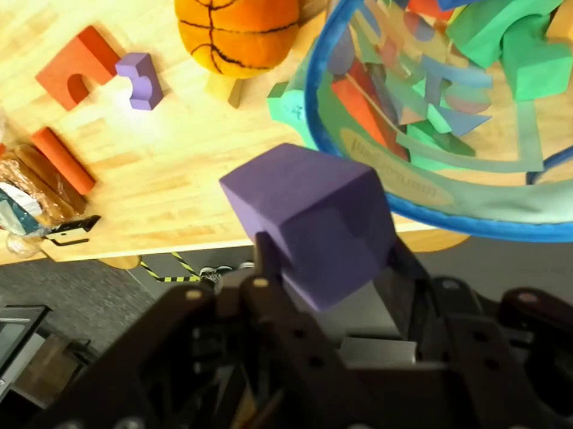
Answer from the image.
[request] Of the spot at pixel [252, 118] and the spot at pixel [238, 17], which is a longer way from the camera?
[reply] The spot at pixel [252, 118]
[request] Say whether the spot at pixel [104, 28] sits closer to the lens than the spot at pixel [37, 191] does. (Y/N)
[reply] Y
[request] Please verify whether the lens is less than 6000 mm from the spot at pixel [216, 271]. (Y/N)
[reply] Y
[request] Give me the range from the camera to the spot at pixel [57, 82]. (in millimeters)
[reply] About 681 mm
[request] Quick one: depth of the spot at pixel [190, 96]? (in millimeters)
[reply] About 658 mm
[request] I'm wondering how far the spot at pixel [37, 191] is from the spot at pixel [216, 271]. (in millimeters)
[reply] About 2022 mm
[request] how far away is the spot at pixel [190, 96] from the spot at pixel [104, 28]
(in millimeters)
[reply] About 155 mm
